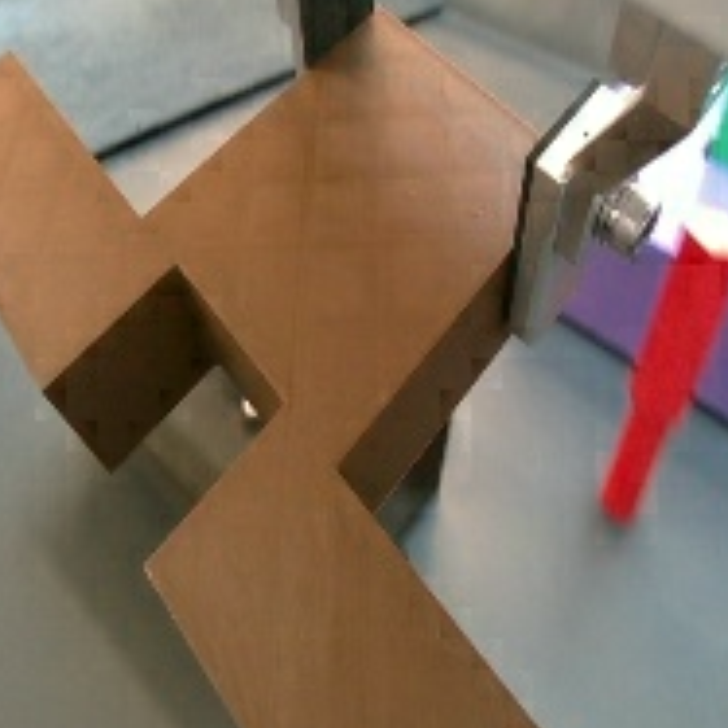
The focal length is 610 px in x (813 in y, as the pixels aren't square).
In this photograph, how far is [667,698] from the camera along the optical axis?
0.203 metres

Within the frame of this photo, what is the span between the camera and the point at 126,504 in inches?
9.22

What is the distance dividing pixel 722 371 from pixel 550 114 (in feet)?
0.854

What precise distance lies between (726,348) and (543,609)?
13.3cm

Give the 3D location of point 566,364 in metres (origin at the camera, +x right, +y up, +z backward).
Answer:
(0.103, 0.000, -0.302)

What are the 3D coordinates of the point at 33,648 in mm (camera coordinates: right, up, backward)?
(-104, -67, -200)

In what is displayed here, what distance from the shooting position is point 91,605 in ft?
0.688

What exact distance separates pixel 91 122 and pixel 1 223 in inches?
10.48

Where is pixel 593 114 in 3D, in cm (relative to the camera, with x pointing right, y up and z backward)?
(4.3, 3.5, -10.9)

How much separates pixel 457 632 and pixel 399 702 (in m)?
0.012

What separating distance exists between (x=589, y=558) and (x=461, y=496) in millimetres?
53

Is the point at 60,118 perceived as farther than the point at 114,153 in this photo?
No

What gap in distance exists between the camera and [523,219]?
0.117m

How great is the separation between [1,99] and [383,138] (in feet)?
0.309

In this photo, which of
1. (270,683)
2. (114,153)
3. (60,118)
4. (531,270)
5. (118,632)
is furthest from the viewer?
(114,153)

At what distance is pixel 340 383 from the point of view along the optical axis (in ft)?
0.375

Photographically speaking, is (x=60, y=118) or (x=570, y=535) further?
(x=570, y=535)

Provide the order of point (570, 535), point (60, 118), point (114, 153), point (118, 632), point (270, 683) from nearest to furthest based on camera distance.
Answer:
point (270, 683), point (60, 118), point (118, 632), point (570, 535), point (114, 153)

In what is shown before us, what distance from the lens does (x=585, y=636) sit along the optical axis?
0.216 metres

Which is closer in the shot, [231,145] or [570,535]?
[231,145]

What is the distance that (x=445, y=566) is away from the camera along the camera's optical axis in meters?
0.229

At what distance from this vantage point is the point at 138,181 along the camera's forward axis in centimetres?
36.6

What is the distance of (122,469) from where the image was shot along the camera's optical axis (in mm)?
248
